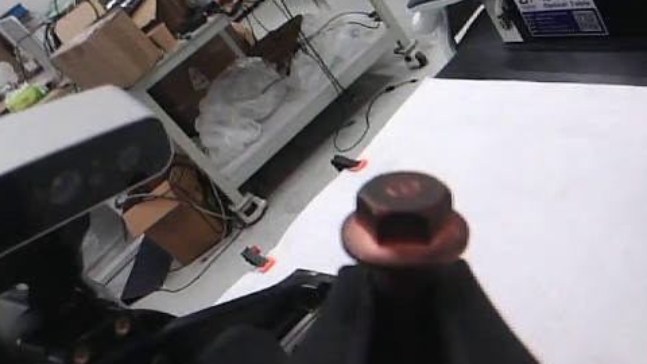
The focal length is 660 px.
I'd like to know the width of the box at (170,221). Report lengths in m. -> 0.3 meters
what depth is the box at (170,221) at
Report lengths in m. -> 2.4 meters
